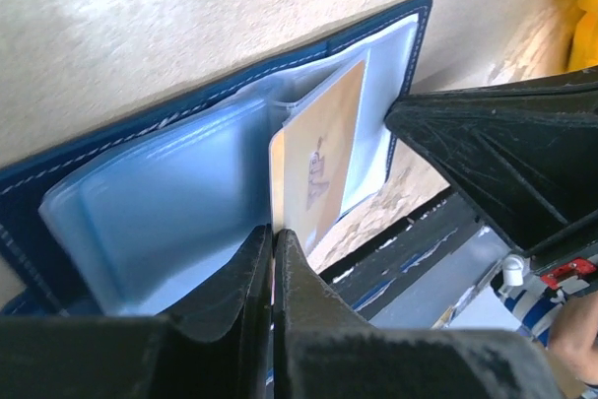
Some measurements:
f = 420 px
Query: In the photo, is the pale tan card at (310, 148) further right or further left than the card holder at (3, 197)?
(A) right (B) left
Result: (A)
Query: If the pale tan card at (310, 148) were pushed to the card holder at (3, 197), would it move closer to the viewer or farther from the viewer?
(A) farther (B) closer
Result: (B)
